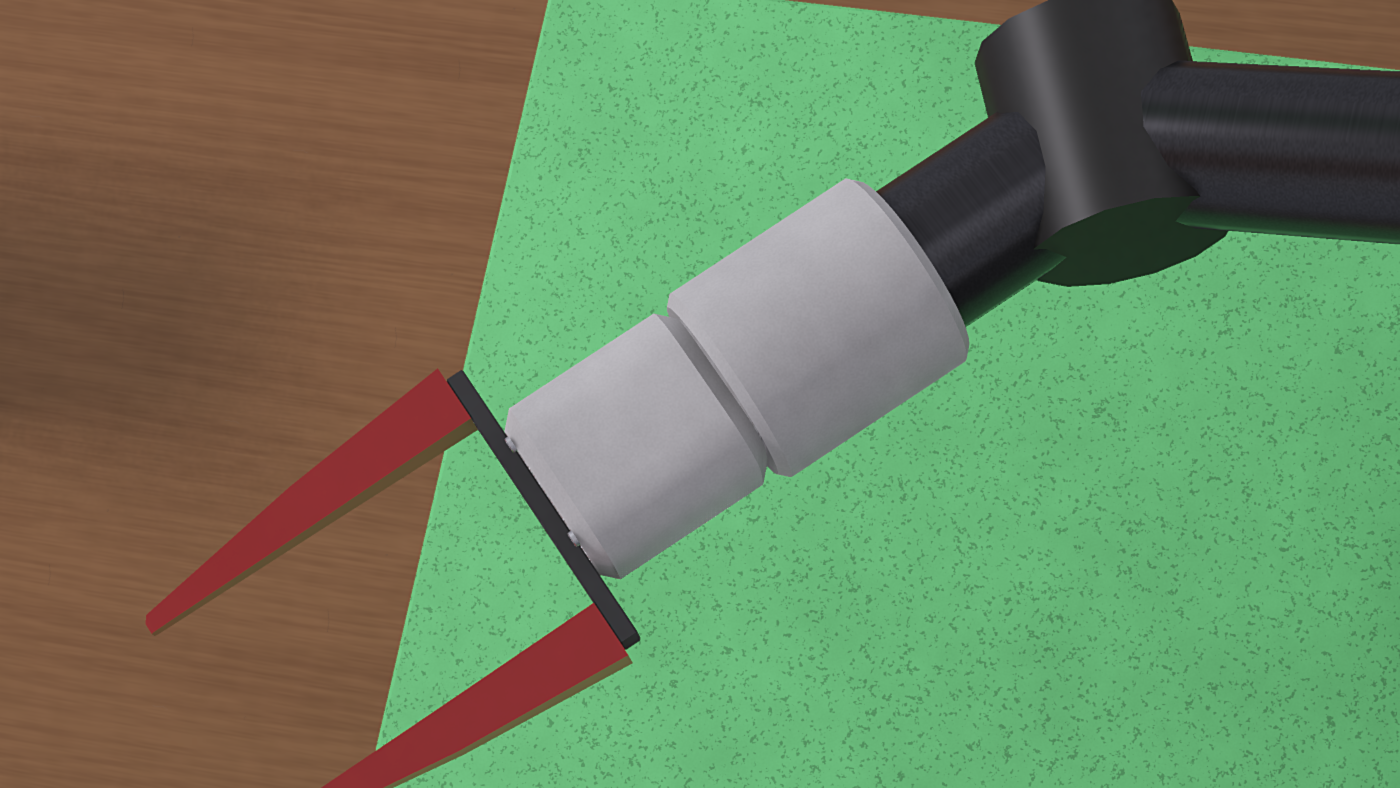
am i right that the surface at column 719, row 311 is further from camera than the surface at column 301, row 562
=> No.
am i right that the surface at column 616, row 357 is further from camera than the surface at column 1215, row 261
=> No.
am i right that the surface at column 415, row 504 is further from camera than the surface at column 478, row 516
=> Yes.
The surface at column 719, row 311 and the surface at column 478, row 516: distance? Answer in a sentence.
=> My estimate is 13.9 inches.
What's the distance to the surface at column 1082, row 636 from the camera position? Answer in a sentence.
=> Its depth is about 44.4 inches.
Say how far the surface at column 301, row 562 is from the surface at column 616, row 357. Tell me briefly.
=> Straight line: 52.6 inches.
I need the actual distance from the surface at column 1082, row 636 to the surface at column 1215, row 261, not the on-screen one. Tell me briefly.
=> 6.4 inches
